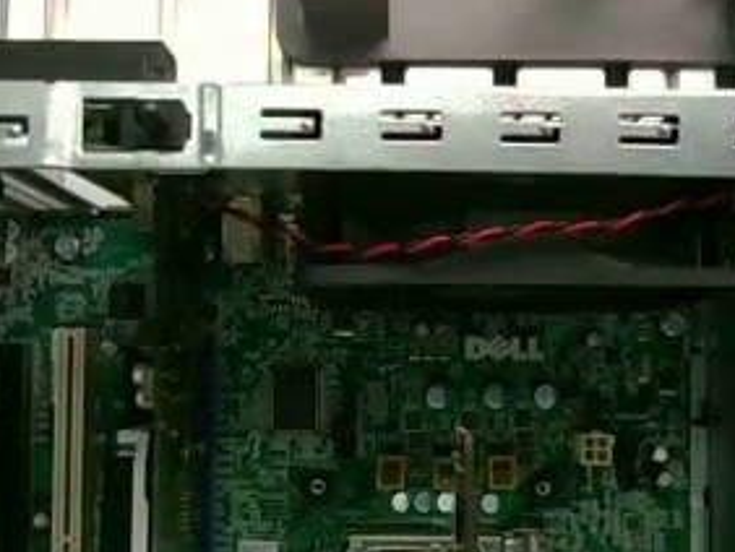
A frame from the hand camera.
From this vantage point, how far off is pixel (686, 61)? Round it.
14 in
From this vantage point, how far off is pixel (105, 459)? Round it.
11 in
From this vantage point, how far off is pixel (603, 480)? Round it.
13 in
From this vantage point, how far off is pixel (332, 417)? Round it.
13 in
From this vantage point, how far off is pixel (191, 550)? Round it.
12 in
From this vantage point, how far off is pixel (718, 511)? Round it.
13 in
